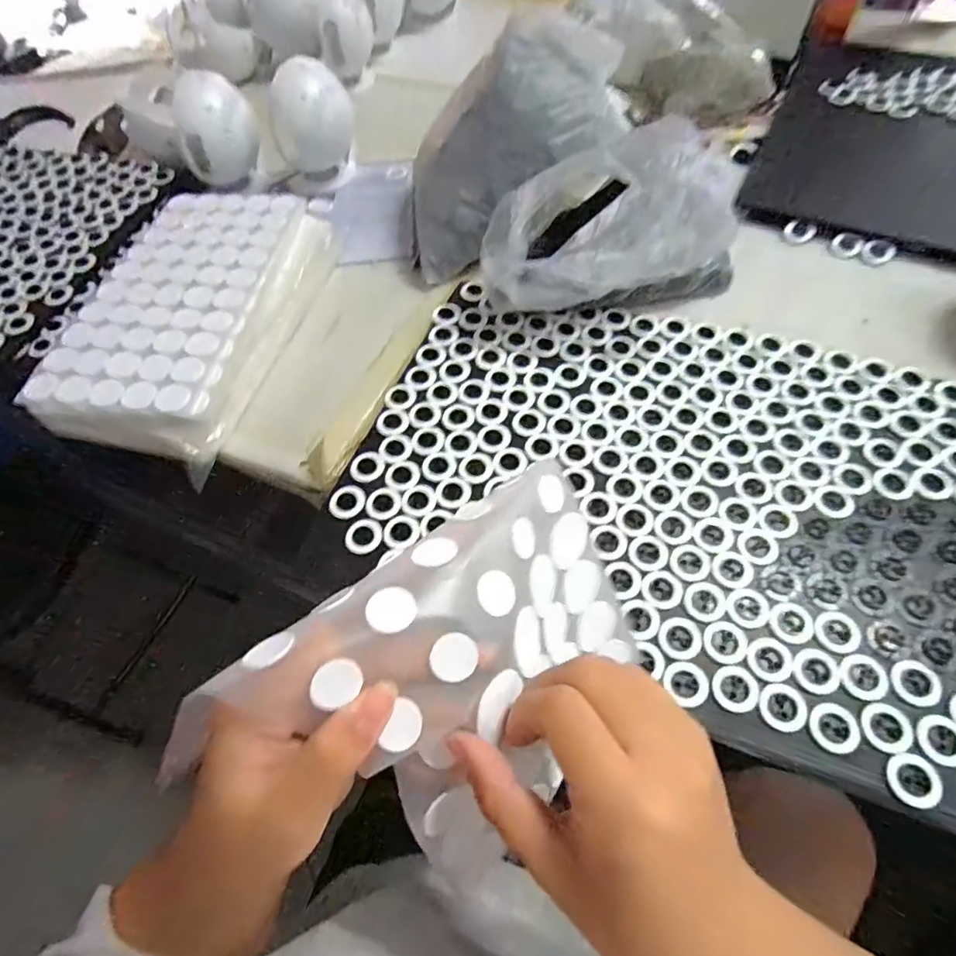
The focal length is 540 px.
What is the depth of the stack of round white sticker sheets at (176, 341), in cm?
54.0
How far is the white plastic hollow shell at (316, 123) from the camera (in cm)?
67.6
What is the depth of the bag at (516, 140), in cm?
55.9
